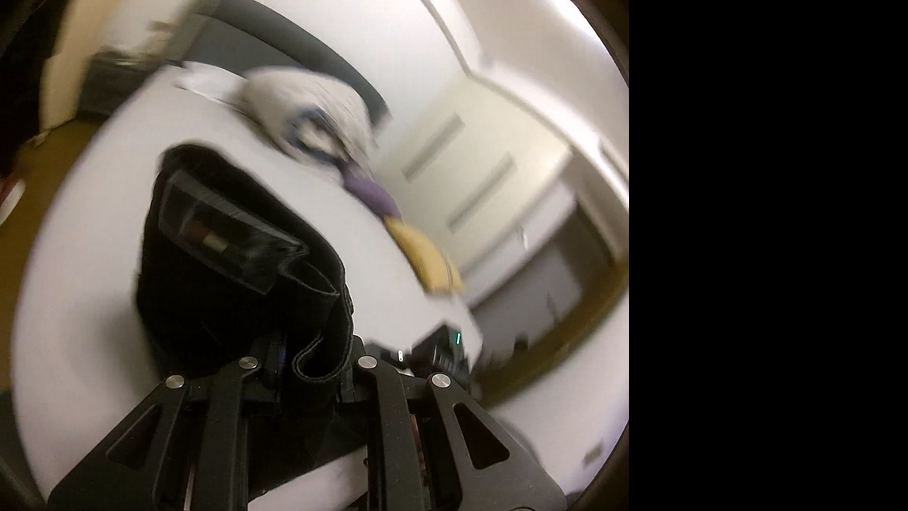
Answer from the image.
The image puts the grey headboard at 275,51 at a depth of 1.37 meters.
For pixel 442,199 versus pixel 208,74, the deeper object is pixel 442,199.
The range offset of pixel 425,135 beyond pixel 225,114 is 1.56 meters.
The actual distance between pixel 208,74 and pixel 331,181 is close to 1.09 meters.
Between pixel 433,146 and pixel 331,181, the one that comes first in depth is pixel 331,181.
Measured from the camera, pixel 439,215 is 2.60 meters away.
